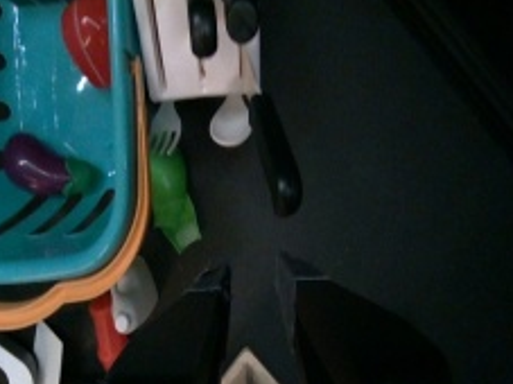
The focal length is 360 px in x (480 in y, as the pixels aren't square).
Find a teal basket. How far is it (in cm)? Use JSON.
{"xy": [10, 66], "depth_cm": 30.3}
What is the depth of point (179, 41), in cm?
20.2
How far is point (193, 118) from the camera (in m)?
0.314
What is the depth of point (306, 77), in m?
0.309
